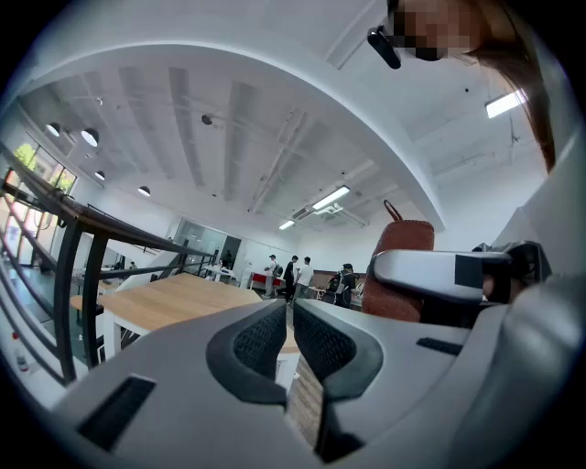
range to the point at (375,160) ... 1.21m
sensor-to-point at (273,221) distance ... 7.54m
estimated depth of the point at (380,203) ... 3.51m
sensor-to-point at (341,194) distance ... 3.10m
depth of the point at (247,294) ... 1.34m
